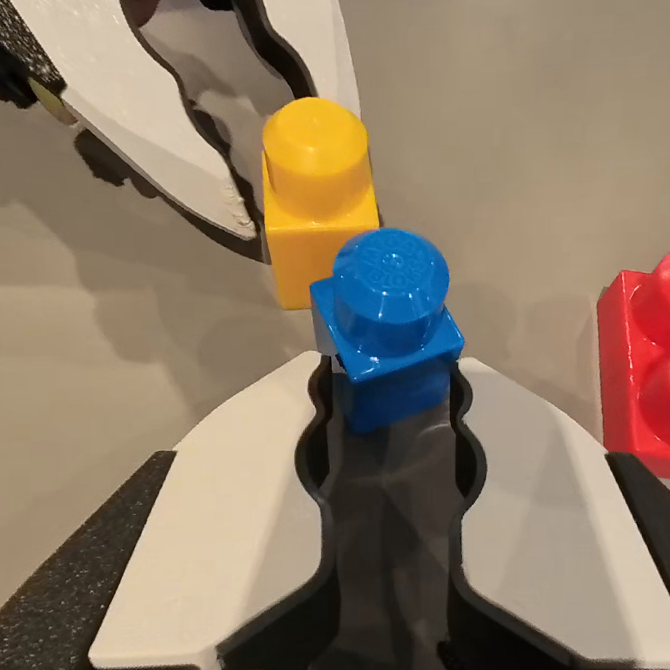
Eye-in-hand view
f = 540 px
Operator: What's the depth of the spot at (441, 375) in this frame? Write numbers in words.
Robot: One hundred forty-four millimetres
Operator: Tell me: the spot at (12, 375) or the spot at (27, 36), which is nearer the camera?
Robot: The spot at (27, 36)
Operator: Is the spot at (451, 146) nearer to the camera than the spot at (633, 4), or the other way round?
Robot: The spot at (451, 146)
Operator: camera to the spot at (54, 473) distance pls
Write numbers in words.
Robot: One hundred fifty-eight millimetres
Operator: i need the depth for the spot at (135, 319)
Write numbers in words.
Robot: One hundred eighty-five millimetres
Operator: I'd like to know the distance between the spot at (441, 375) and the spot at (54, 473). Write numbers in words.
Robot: One hundred thirteen millimetres
